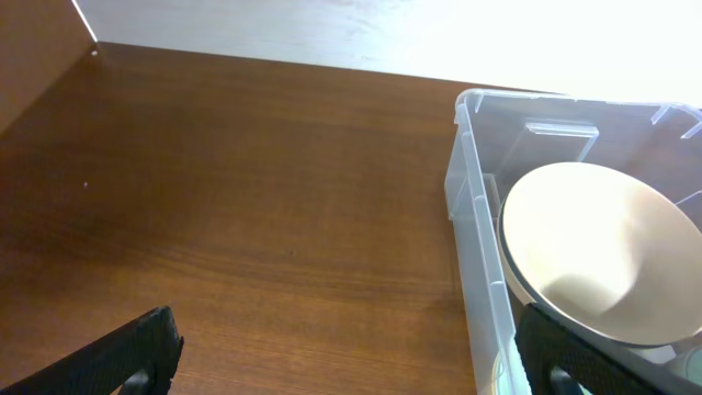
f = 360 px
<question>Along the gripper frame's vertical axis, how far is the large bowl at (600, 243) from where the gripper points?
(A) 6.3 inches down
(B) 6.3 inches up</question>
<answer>A</answer>
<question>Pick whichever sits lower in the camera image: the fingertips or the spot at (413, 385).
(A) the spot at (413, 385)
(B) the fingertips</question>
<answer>A</answer>
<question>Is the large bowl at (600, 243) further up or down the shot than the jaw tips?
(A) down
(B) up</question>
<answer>B</answer>
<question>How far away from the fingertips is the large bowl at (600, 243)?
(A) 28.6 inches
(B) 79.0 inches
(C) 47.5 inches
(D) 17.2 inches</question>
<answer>D</answer>
